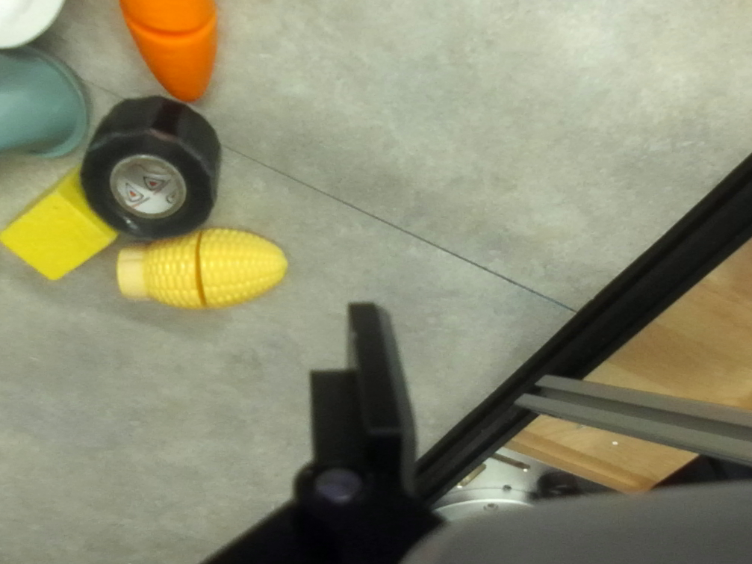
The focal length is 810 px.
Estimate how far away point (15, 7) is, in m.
0.284
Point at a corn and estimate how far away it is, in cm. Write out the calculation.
Location: (201, 270)
Endpoints: (116, 268), (287, 268)
Span in pixels = 287 - 116 = 171 px
Actual span: about 7.9 cm
Distance = focal length * actual span / span in pixels = 810 * 7.9 / 171 = 37.4 cm
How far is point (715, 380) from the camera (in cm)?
44.3
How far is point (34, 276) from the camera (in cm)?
40.9
